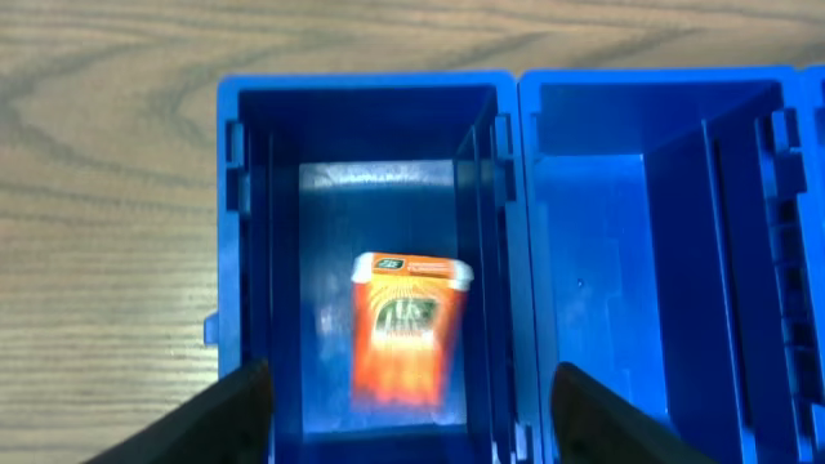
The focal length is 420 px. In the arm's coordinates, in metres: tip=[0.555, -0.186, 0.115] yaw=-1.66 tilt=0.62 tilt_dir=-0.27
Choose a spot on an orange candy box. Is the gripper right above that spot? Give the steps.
Orange candy box: pixel (406, 338)
Where the gripper would land: (392, 349)
Error right in the picture ≈ 0.005 m
Error up in the picture ≈ 0.004 m
Picture right, in the arm's axes = (cos(yaw), sin(yaw)) = (cos(-1.66), sin(-1.66)) = (-0.089, -0.996)
Picture up, in the arm's axes = (-sin(yaw), cos(yaw)) = (0.996, -0.089)
Move = error right × picture right + error up × picture up = 0.005 × (-0.089, -0.996) + 0.004 × (0.996, -0.089) = (0.004, -0.005) m
New position = tip + move = (0.555, -0.186) + (0.004, -0.005) = (0.559, -0.191) m
Distance to move = √(0.004² + (-0.005)²) = 0.006 m
Lined up (within 0.02 m)? 0.006 < 0.02, so yes
